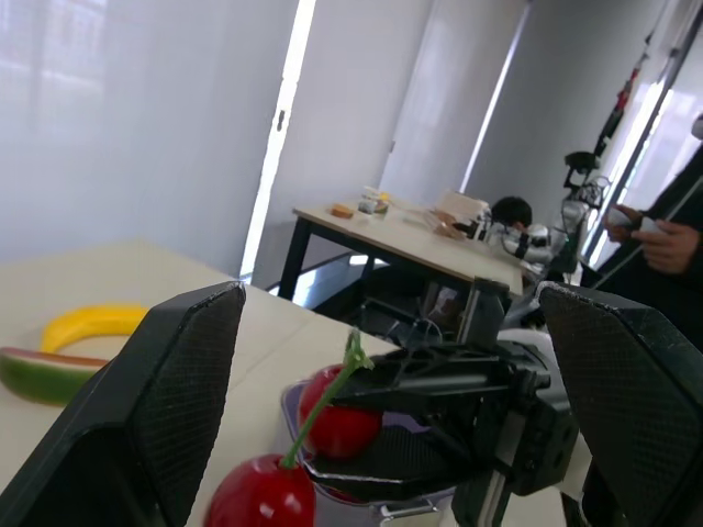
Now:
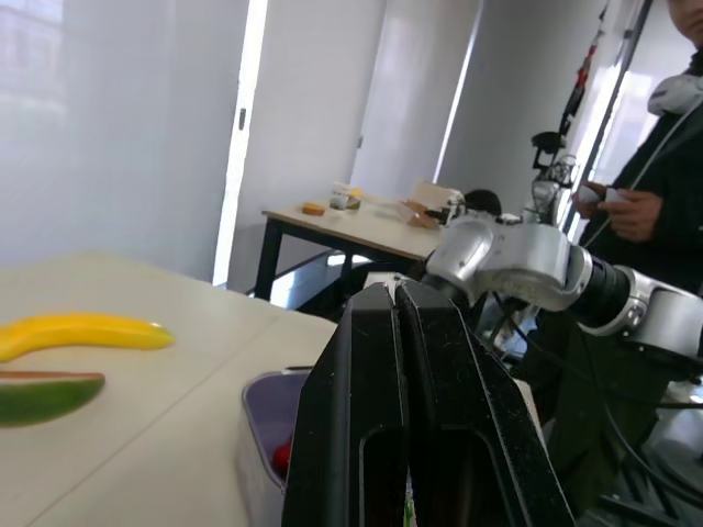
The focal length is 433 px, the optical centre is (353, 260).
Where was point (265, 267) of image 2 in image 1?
[291, 263]
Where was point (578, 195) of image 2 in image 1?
[608, 217]
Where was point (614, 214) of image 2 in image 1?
[648, 244]
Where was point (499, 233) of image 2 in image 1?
moved
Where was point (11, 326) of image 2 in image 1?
[69, 314]
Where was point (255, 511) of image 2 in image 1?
hidden
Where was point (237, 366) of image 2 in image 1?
[270, 367]
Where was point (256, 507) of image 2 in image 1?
hidden
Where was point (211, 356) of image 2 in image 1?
[246, 355]
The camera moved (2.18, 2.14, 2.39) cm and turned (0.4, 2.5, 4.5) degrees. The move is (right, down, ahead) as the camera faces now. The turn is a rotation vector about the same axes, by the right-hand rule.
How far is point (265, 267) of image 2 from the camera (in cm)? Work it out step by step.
In image 1: (291, 263)
Lens distortion: small
Without the rotation = (291, 263) rotated by (-0.4, -2.5, -4.5) degrees = (272, 272)
Disparity in x = 272 − 265 = 7 px, too small to triangulate
Depth ≈ 131.2 cm
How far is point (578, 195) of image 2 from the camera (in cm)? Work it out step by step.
In image 1: (608, 217)
Lens distortion: small
Without the rotation = (608, 217) rotated by (-0.4, -2.5, -4.5) degrees = (579, 202)
Disparity in y = 202 − 195 = 7 px, too small to triangulate
Depth ≈ 93.8 cm
